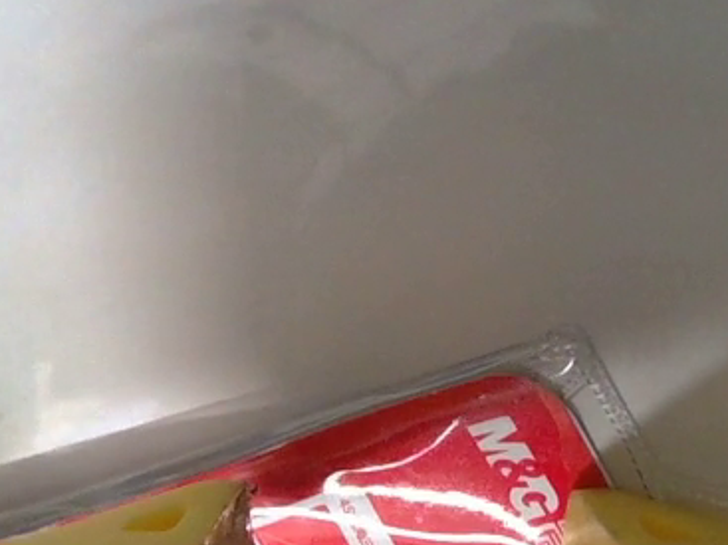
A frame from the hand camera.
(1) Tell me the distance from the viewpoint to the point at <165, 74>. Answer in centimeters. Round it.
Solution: The camera is 8 centimeters from the point at <165, 74>.
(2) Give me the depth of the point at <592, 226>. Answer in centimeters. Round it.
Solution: It's about 7 centimeters away.
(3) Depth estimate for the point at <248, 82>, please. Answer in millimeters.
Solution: 77 millimeters from the camera.
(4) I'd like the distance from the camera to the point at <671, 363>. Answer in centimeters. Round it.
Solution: Around 7 centimeters.
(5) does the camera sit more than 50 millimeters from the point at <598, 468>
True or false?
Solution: true
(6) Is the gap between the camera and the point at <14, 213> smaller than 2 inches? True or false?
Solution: false
